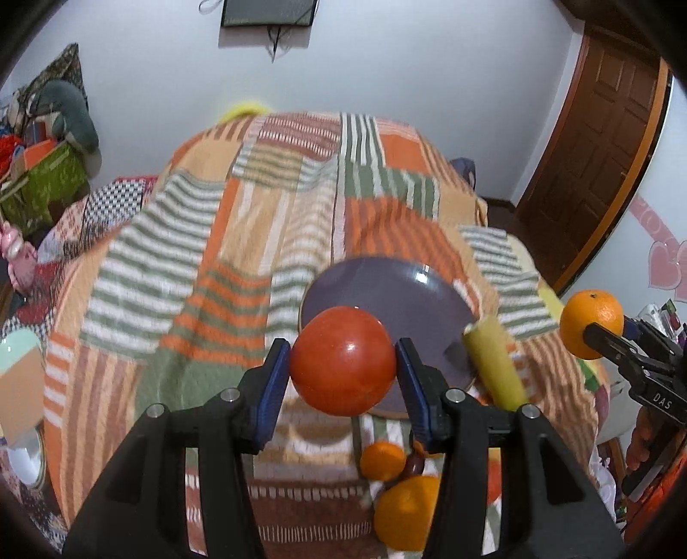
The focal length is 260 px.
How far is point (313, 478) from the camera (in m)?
0.149
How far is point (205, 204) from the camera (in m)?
0.333
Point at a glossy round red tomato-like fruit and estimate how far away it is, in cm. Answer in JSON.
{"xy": [342, 367], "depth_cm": 10.0}
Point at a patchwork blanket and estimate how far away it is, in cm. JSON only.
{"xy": [168, 288], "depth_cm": 24.3}
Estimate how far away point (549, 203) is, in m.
1.529
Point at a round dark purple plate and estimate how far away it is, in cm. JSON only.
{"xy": [416, 305], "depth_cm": 28.6}
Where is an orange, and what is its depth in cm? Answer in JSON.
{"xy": [382, 461], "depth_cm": 15.2}
